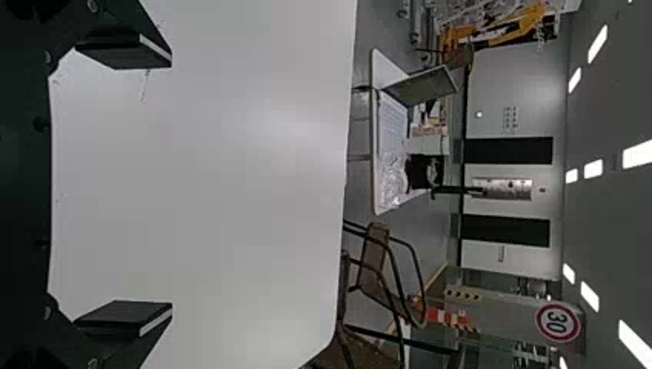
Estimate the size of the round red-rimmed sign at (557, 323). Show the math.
Actual size: about 42.5 cm
Edges: (545, 336), (570, 311)
Size in the image = sqrt((570 - 545)^2 + (336 - 311)^2) = 35 px
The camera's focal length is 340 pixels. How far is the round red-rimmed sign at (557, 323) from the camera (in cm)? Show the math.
Distance = focal length * actual size / size in the image = 340 * 42.5 / 35 = 412.9 cm
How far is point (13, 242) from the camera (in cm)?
8.4
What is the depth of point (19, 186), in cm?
8.4
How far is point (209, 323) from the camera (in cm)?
40.9
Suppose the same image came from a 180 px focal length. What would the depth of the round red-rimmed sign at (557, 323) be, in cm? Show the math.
Distance = focal length * actual size / size in the image = 180 * 42.5 / 35 = 218.6 cm
